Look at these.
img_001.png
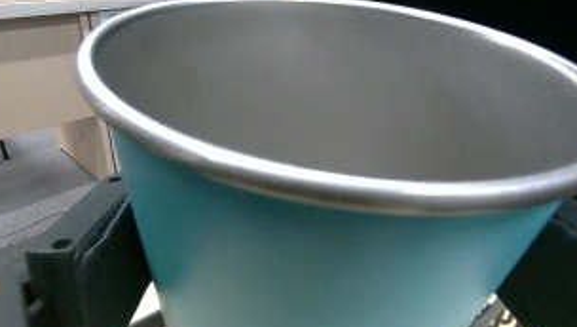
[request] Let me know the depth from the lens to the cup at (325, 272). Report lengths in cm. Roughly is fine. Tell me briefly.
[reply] Approximately 5 cm.
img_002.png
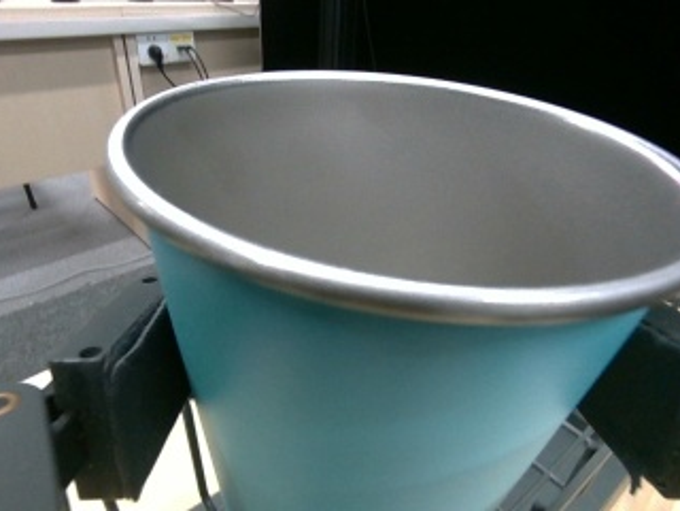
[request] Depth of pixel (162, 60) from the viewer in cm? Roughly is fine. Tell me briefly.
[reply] Maybe 136 cm.
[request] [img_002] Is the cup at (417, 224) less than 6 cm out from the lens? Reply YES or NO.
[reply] NO
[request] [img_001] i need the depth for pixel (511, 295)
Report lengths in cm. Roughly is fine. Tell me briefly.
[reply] 9 cm or so.
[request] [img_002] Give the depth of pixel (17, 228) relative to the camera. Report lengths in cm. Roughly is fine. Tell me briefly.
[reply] That's 169 cm.
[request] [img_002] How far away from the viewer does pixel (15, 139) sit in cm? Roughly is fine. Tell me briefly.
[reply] That's 121 cm.
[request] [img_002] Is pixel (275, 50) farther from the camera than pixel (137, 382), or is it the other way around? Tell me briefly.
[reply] Pixel (275, 50) lies farther out.
